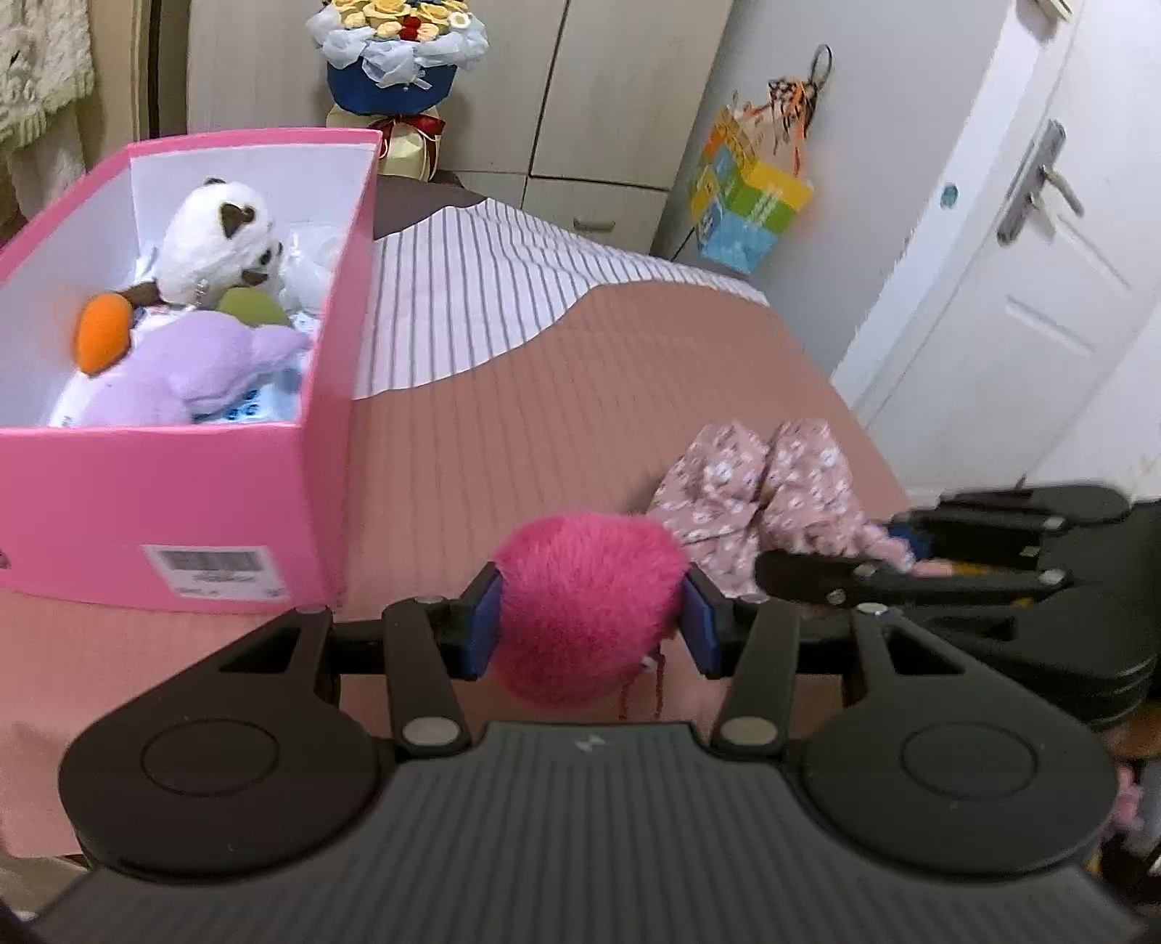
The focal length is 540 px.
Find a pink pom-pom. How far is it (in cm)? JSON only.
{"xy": [590, 597], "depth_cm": 12.8}
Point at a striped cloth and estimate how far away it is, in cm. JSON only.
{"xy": [465, 286], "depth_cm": 38.0}
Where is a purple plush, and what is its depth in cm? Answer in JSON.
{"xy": [195, 365], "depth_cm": 19.2}
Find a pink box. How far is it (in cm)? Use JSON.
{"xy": [260, 493], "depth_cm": 13.3}
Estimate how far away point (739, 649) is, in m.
0.102
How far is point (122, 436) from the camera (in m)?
0.103
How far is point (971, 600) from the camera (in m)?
0.122
